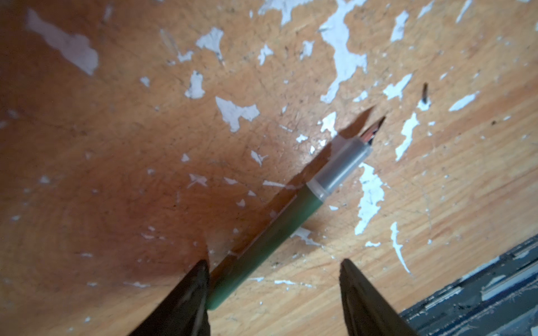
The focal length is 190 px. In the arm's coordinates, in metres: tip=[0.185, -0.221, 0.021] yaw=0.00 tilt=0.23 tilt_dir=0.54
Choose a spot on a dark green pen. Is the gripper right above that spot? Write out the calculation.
Dark green pen: at (279, 224)
Spot straight below the gripper: (267, 252)
Gap right in the picture ≈ 0.005 m
Gap up in the picture ≈ 0.021 m
Picture right, in the arm's axes = (cos(yaw), sin(yaw)) = (cos(0.00), sin(0.00)) = (1.000, 0.000)
Picture up, in the arm's axes = (-sin(yaw), cos(yaw)) = (0.000, 1.000)
Move = gap right × picture right + gap up × picture up = 0.005 × (1.000, 0.000) + 0.021 × (0.000, 1.000) = (0.005, 0.021) m
Target = tip + move = (0.185, -0.221) + (0.005, 0.021) = (0.190, -0.200) m
Length of the move = √(0.005² + 0.021²) = 0.022 m
Lined up (within 0.02 m)? 0.022 ≥ 0.02, so no
